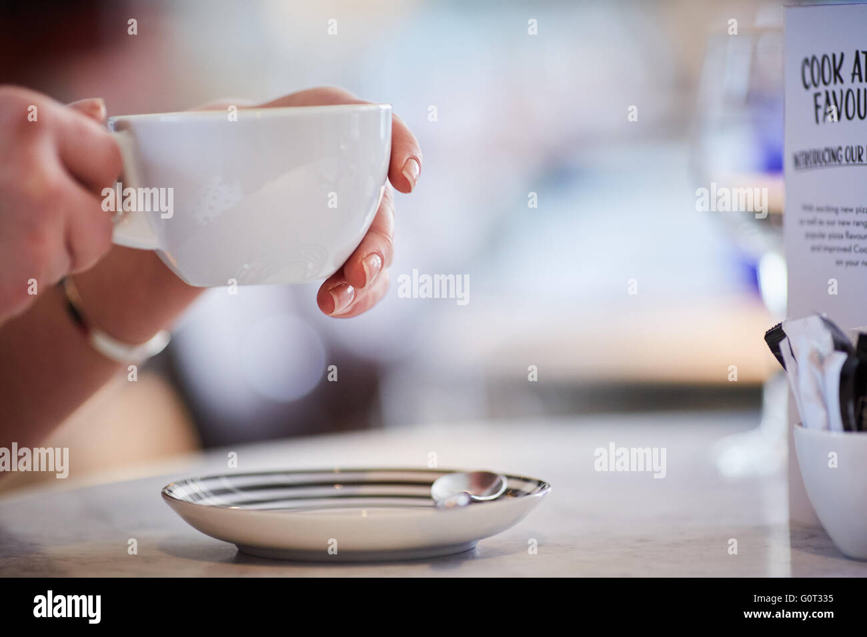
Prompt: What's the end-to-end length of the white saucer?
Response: approximately 13.8 centimetres

